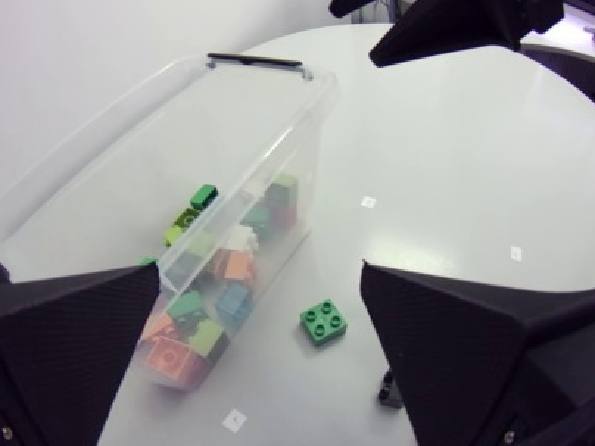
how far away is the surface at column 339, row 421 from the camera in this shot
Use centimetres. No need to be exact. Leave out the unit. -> 25
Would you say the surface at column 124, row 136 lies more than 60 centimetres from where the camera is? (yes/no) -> No.
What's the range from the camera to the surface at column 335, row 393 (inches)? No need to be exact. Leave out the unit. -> 10
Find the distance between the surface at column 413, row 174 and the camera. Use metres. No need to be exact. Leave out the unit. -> 0.42
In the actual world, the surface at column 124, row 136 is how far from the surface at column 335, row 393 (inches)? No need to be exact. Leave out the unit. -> 12
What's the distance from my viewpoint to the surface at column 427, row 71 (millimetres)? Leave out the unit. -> 615
